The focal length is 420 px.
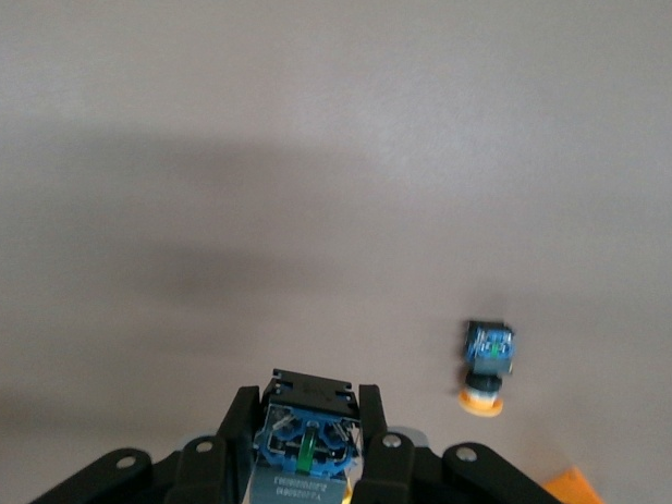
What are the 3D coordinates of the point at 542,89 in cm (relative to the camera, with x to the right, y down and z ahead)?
(16.1, -12.6, 32.5)

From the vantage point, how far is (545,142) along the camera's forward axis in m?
0.335

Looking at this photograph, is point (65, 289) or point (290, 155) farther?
point (65, 289)

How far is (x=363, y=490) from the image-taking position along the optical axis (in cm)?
8.9

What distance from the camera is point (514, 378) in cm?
38.9

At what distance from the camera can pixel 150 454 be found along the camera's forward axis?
0.406 metres

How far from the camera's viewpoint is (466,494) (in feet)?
0.324

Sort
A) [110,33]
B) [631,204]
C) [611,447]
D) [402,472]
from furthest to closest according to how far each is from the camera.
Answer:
[611,447]
[631,204]
[110,33]
[402,472]

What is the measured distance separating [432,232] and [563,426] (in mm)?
236

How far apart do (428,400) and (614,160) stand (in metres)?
0.261

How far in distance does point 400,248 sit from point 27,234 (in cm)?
31.3

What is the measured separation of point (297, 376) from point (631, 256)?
1.085ft

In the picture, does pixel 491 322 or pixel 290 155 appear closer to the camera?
pixel 290 155

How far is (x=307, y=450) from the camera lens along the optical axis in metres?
0.146

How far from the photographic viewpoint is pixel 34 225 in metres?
0.349

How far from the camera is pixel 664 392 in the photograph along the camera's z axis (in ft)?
1.293

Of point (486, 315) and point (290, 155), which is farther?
point (486, 315)

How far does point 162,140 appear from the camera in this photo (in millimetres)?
333

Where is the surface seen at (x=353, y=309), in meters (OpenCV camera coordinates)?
(0.015, 0.051, 0.370)

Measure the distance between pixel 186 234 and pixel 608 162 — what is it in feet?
1.152

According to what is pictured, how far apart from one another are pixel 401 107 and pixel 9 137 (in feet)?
1.018

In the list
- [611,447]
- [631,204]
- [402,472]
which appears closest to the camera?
[402,472]

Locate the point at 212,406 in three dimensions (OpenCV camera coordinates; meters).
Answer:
(-0.116, 0.145, 0.393)
